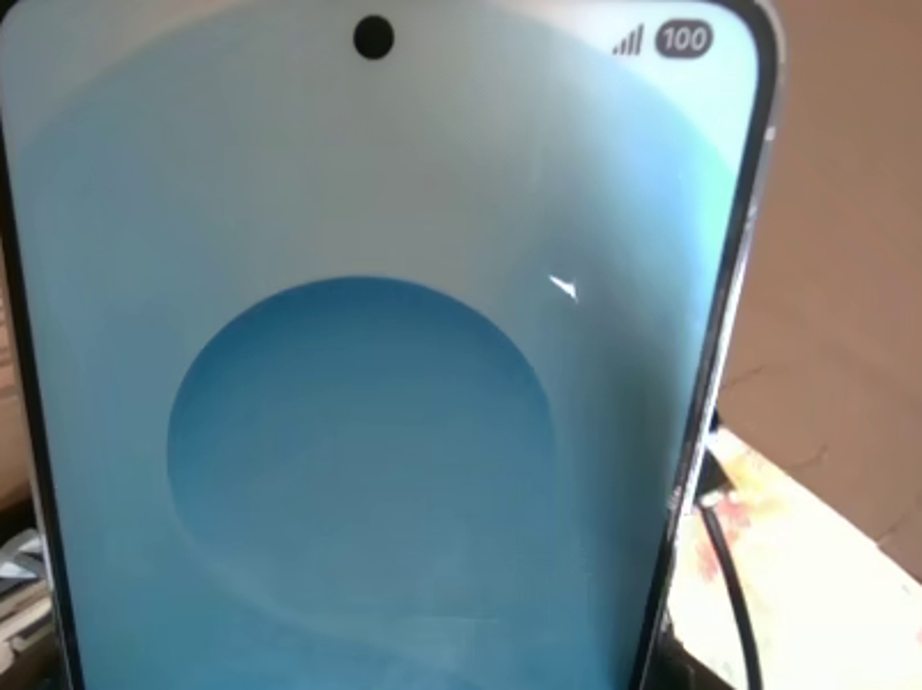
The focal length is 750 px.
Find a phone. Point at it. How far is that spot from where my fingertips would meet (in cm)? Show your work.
Where the fingertips would meet: at (346, 677), depth: about 9.5 cm
Phone: at (374, 216), depth: about 7.2 cm
Ahead = object depth - fingertip depth = 7.2 - 9.5 = -2.3 cm
Right of the fingertips: about 0.3 cm
Down from the fingertips: about -5.3 cm
Straight-line distance = sqrt(ahead^2 + right^2 + down^2) = sqrt((-2.3)^2 + 0.3^2 + (-5.3)^2) = 5.8 cm
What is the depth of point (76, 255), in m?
0.07
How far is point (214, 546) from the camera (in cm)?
8.5
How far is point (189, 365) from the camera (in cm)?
7.7
